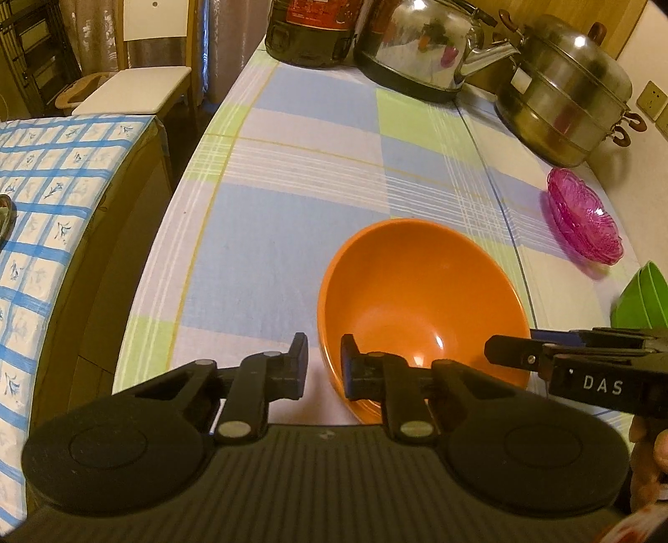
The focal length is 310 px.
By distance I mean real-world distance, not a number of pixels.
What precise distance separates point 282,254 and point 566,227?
38.6 centimetres

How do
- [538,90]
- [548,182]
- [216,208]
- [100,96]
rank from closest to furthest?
[216,208] → [548,182] → [538,90] → [100,96]

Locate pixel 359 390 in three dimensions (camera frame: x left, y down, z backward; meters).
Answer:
(-0.011, 0.042, -0.099)

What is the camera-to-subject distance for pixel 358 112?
0.415 m

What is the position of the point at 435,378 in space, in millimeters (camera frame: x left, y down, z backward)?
(-34, 35, -89)

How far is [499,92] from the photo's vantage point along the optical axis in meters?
0.516

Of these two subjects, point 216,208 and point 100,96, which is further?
point 100,96

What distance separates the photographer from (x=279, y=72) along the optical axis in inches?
17.30

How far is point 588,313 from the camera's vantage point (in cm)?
31.3

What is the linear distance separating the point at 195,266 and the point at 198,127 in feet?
4.892

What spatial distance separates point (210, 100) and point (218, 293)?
5.575 ft

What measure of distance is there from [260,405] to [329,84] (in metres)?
0.502

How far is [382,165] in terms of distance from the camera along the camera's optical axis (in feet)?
1.183

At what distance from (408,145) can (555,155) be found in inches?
14.28

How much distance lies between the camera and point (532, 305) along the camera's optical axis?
30.0 centimetres

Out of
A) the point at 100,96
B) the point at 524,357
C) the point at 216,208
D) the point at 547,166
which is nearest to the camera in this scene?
the point at 524,357

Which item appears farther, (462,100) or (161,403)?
(462,100)

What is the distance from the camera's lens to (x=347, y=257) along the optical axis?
0.188 metres

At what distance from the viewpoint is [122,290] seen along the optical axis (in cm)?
75.7

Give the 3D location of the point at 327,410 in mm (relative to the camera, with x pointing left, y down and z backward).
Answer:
(-1, 102, -205)

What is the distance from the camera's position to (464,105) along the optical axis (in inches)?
20.74

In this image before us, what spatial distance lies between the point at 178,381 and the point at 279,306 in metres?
0.159

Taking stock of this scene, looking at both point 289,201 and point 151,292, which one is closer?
point 151,292
